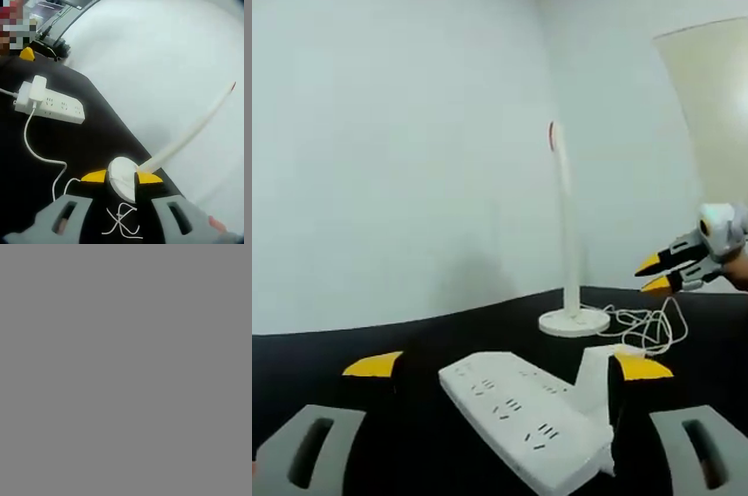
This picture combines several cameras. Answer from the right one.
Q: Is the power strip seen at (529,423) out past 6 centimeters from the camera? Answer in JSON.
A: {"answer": true}
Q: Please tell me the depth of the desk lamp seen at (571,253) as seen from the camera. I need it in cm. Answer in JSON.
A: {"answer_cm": 49.1}
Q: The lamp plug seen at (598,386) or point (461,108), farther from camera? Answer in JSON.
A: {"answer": "point (461,108)"}
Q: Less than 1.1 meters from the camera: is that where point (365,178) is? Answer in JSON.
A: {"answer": true}
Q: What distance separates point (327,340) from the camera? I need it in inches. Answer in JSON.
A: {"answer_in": 15.0}
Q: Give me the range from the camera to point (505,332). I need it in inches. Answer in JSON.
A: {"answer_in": 18.2}
